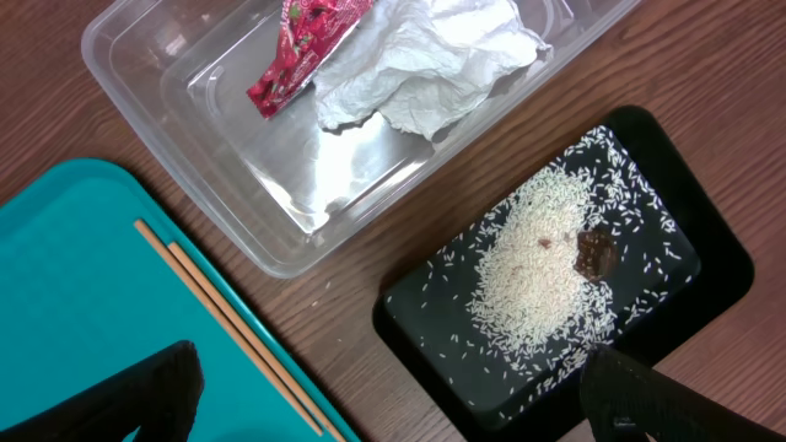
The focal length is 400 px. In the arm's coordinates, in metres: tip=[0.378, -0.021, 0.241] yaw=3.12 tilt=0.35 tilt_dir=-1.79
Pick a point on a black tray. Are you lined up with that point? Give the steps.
Black tray: at (700, 300)
Spot straight below the gripper: (370, 235)
Offset right in the image ≈ 0.287 m
Offset up in the image ≈ -0.057 m
Image right, in the arm's axes = (cos(yaw), sin(yaw)) = (cos(3.12), sin(3.12)) = (-1.000, 0.022)
Image up, in the arm's axes = (-sin(yaw), cos(yaw)) = (-0.022, -1.000)
Move = offset right × image right + offset up × image up = 0.287 × (-1.000, 0.022) + (-0.057) × (-0.022, -1.000) = (-0.286, 0.063) m
Target = tip + move = (0.378, -0.021) + (-0.286, 0.063) = (0.092, 0.042) m
Length of the move = √((-0.286)² + 0.063²) = 0.293 m
Lined up (within 0.02 m)? 0.293 ≥ 0.02, so no
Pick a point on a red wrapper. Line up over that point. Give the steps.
Red wrapper: at (317, 20)
Spot straight below the gripper: (370, 235)
Offset right in the image ≈ -0.039 m
Offset up in the image ≈ 0.161 m
Image right, in the arm's axes = (cos(yaw), sin(yaw)) = (cos(3.12), sin(3.12)) = (-1.000, 0.022)
Image up, in the arm's axes = (-sin(yaw), cos(yaw)) = (-0.022, -1.000)
Move = offset right × image right + offset up × image up = -0.039 × (-1.000, 0.022) + 0.161 × (-0.022, -1.000) = (0.035, -0.162) m
Target = tip + move = (0.378, -0.021) + (0.035, -0.162) = (0.413, -0.183) m
Length of the move = √(0.035² + (-0.162)²) = 0.166 m
Already lined up (within 0.02 m)? 0.166 ≥ 0.02, so no
